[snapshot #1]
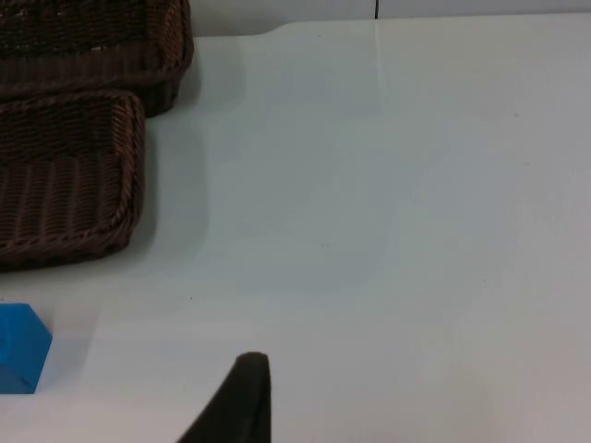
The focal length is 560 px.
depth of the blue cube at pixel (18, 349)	40 centimeters
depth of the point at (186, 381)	42 centimeters
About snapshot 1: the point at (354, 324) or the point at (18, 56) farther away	the point at (18, 56)
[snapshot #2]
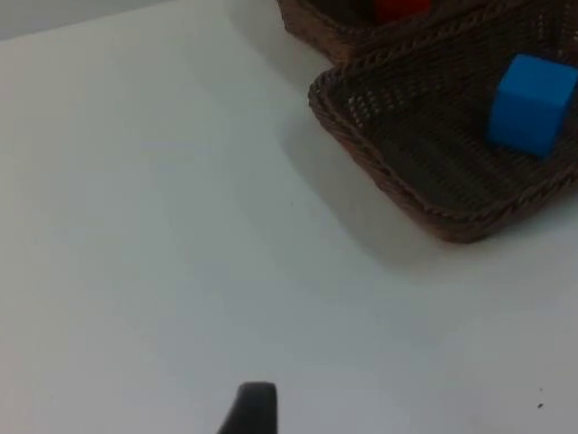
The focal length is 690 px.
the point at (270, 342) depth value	46 centimeters
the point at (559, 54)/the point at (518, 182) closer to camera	the point at (518, 182)
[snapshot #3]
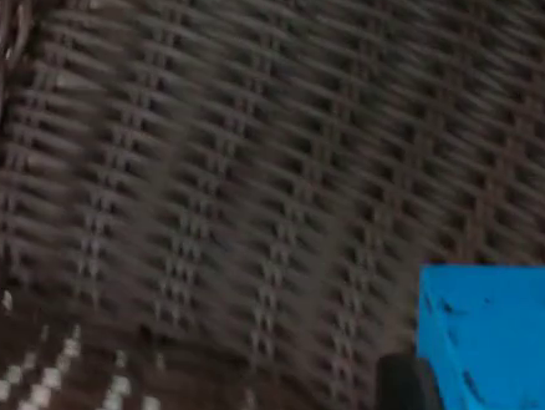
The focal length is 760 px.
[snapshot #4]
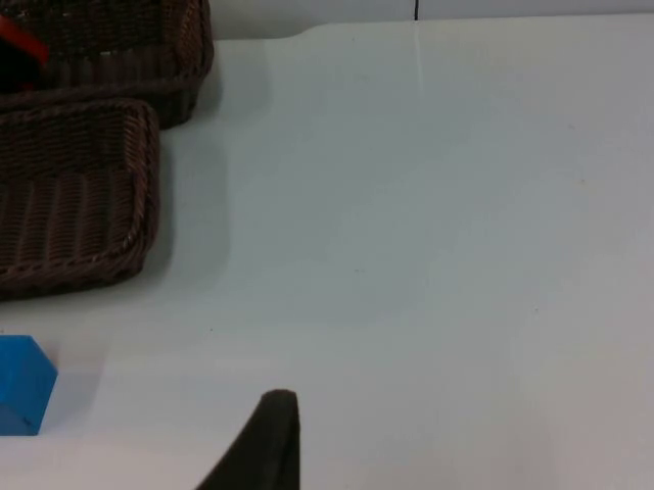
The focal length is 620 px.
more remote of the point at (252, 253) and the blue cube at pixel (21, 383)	the point at (252, 253)
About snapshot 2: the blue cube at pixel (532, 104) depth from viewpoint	52 centimeters
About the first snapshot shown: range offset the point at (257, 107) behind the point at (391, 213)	11 centimeters
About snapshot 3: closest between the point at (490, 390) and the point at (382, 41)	the point at (490, 390)
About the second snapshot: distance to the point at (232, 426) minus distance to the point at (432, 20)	-48 centimeters
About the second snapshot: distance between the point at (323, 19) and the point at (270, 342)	28 centimeters
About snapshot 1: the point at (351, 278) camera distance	47 centimeters
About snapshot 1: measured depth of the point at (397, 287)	46 centimeters
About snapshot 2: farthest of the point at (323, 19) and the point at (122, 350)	the point at (323, 19)
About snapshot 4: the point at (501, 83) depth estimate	64 centimeters
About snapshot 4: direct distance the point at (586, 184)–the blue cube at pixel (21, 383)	46 centimeters
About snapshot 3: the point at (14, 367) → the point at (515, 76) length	14 centimeters
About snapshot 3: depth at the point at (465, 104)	19 centimeters
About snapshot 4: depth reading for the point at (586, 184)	54 centimeters
